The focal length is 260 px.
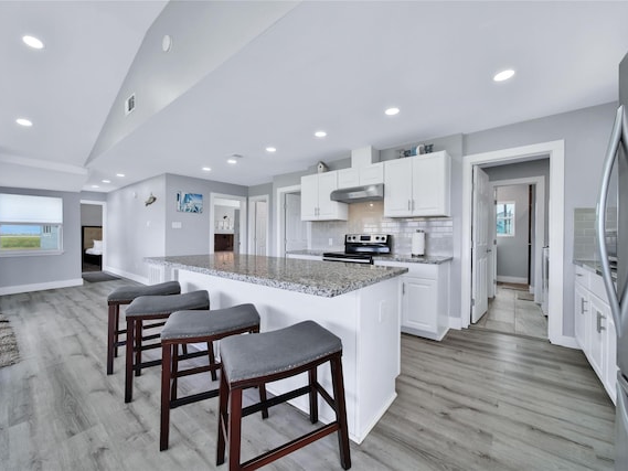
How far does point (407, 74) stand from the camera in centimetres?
189

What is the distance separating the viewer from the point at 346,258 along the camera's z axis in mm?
3283

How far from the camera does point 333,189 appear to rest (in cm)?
379

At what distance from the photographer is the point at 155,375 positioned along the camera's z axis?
2147mm

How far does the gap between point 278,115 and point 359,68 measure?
101cm

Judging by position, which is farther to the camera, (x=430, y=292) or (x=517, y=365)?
(x=430, y=292)

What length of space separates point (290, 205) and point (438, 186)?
2947 mm

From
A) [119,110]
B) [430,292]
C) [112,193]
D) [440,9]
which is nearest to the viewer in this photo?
[440,9]

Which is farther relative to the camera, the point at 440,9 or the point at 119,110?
the point at 119,110

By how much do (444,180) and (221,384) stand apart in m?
2.78

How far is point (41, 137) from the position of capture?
12.4 feet

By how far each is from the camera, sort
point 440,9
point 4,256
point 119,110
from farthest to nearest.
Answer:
1. point 4,256
2. point 119,110
3. point 440,9

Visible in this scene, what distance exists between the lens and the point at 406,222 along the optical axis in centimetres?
345

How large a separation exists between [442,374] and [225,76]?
279cm

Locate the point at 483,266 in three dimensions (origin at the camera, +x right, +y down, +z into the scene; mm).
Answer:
(2262, 409, 3350)

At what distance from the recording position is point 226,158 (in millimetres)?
4120

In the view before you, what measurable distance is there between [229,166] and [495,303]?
16.0ft

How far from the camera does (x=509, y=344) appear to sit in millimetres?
2523

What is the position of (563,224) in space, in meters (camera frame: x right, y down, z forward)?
(2.48, -0.11, 2.46)

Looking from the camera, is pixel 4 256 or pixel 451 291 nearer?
pixel 451 291

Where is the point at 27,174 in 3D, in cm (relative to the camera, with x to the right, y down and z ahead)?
(-497, -106, 491)

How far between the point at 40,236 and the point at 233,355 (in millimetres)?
6959

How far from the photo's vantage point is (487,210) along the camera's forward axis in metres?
3.51
